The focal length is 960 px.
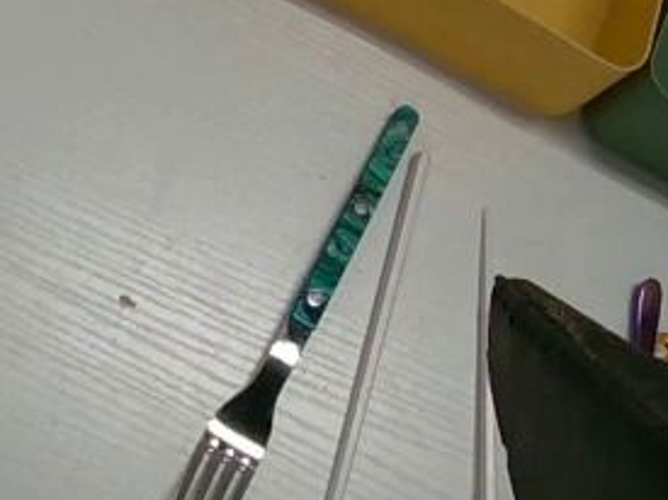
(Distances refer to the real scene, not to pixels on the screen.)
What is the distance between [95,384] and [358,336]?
11.0 cm

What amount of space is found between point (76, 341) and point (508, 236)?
196mm

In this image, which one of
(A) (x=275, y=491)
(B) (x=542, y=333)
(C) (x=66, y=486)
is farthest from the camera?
(A) (x=275, y=491)

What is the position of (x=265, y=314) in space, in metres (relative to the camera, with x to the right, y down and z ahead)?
(-0.028, 0.026, 0.394)

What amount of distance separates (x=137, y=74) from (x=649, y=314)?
0.830 ft

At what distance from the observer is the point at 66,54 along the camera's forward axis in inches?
15.59

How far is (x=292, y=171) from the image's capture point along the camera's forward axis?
0.414m

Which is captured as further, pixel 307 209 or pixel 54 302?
pixel 307 209

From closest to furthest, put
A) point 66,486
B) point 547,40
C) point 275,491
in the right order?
1. point 66,486
2. point 275,491
3. point 547,40

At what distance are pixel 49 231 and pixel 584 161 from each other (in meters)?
0.250

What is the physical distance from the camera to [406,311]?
1.358 feet

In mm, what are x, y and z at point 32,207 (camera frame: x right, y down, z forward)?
(-121, -17, 376)

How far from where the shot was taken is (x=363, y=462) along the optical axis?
39.1 cm

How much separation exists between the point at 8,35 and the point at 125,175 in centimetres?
7.9

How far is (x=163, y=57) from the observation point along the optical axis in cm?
40.9

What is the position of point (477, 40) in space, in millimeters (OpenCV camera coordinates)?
(63, -94, 427)

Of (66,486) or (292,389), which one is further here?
(292,389)

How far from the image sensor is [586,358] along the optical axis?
0.109 m

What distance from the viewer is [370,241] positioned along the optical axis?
417 millimetres

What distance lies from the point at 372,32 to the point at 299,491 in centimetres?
20.9

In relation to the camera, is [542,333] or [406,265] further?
[406,265]

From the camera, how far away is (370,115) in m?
0.432

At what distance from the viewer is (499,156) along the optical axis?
0.448 m
